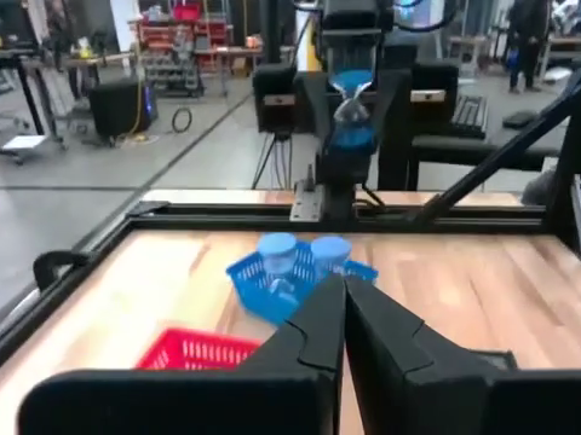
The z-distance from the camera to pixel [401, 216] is 27 in.
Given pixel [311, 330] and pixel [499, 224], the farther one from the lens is pixel [499, 224].
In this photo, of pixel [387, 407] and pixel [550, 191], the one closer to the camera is pixel [387, 407].
